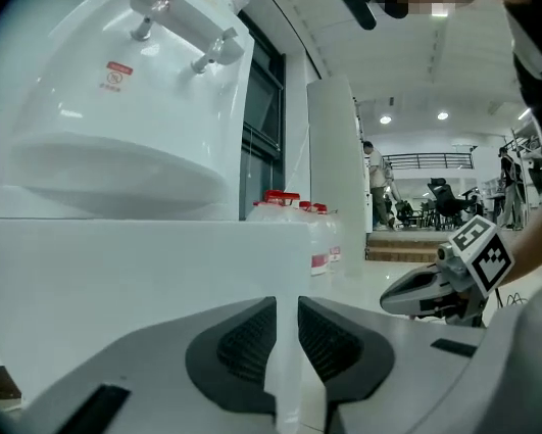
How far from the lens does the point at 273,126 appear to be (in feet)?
4.660

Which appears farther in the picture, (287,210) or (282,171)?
(282,171)

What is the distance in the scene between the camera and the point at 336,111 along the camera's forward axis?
112.5 cm

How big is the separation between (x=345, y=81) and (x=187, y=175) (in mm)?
1713

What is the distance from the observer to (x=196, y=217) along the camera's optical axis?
0.177m

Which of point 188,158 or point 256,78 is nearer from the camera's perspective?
point 188,158

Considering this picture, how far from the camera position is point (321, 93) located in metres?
1.208

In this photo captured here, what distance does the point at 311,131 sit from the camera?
1256 mm

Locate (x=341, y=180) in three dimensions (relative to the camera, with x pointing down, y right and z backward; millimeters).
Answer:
(-288, 541, -1103)

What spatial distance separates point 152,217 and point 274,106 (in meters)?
1.732

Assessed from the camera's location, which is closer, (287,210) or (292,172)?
(287,210)

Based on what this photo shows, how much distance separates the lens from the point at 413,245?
1.317 m

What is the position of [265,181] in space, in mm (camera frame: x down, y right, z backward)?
(-345, -51, -1468)

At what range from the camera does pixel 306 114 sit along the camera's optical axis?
1.281m

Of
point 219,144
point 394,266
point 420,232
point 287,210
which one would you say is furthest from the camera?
point 420,232

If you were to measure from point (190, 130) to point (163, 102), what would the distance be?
0.172 ft

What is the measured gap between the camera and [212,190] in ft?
0.609

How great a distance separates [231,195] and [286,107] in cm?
164.0

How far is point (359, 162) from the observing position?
1023mm

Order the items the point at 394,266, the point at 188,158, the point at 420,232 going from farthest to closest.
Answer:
1. the point at 420,232
2. the point at 394,266
3. the point at 188,158

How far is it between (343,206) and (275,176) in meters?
0.686

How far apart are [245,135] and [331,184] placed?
0.749m

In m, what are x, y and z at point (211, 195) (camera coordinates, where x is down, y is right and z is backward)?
(-0.027, -0.074, -0.187)
